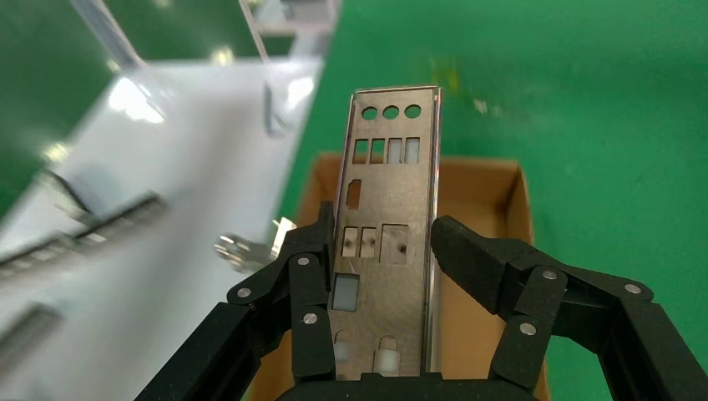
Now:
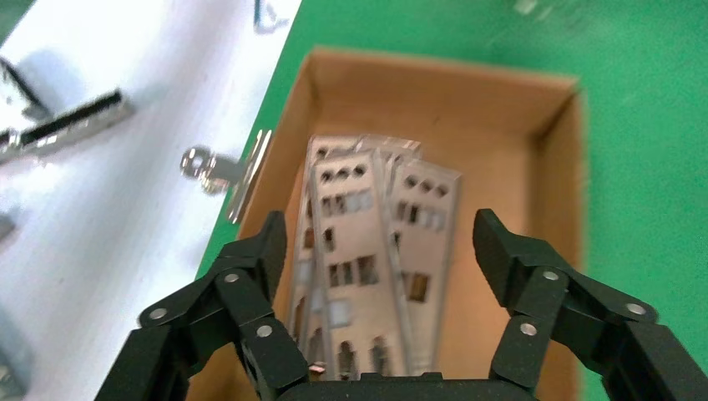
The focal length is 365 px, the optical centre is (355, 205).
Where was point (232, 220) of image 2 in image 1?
hidden
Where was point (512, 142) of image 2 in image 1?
[482, 212]
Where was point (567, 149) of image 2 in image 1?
[520, 214]
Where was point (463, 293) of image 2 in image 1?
[457, 336]
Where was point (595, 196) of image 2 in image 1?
[552, 249]
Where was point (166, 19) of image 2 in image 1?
[193, 133]
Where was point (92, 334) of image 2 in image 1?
out of view
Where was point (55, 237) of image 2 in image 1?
[98, 324]
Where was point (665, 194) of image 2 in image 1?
[606, 242]
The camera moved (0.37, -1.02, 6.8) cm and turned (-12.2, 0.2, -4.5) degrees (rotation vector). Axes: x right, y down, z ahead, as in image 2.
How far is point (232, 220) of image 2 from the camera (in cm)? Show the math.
In image 1: hidden, so can't triangulate
Depth ≈ 26.0 cm
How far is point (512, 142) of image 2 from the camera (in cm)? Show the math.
In image 1: (482, 212)
Lens distortion: small
Corrected for the turn = (482, 212) rotated by (12.2, -0.2, 4.5) degrees = (485, 144)
Disparity in x = 485 - 512 = -27 px
Pixels from centre = 485 - 355 = 130 px
Depth = (focal length * move right - pixels from centre * move ahead) / disparity = (365 * 0.37 - 130 * 6.8) / (-27) = (135.05 - 884) / (-27) = -748.95 / (-27) = 27.7 cm
